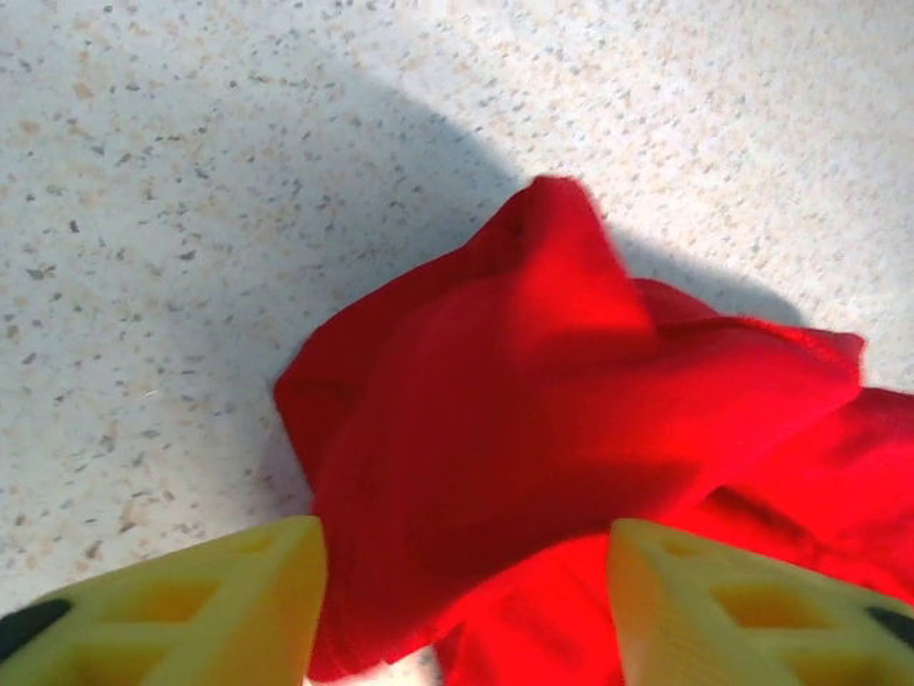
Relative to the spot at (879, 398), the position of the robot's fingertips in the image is lower.
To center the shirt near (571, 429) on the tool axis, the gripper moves 2.2 cm right and 0.6 cm up.
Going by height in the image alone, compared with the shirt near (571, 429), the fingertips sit lower.
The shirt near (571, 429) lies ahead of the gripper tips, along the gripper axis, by 2.6 cm.
